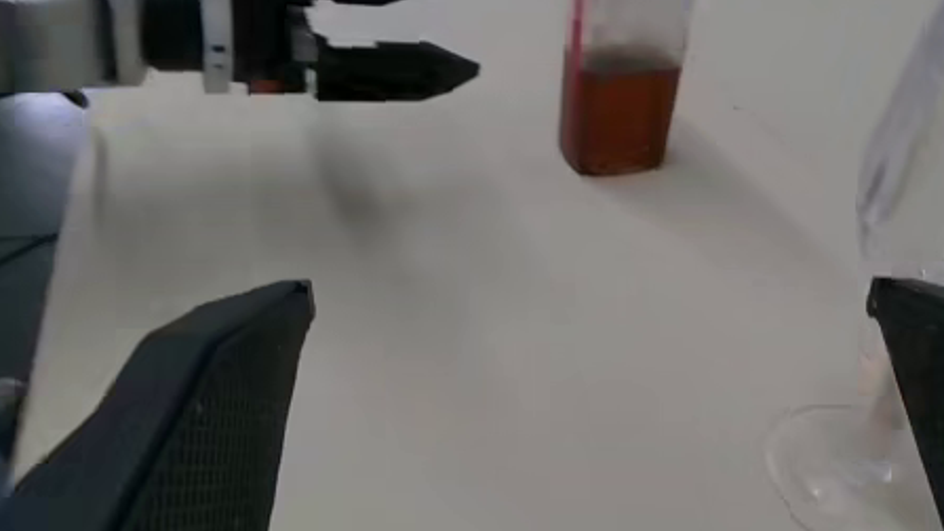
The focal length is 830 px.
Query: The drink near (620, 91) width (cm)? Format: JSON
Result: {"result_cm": 5.6}
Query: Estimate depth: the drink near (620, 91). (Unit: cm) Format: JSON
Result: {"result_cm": 40.7}
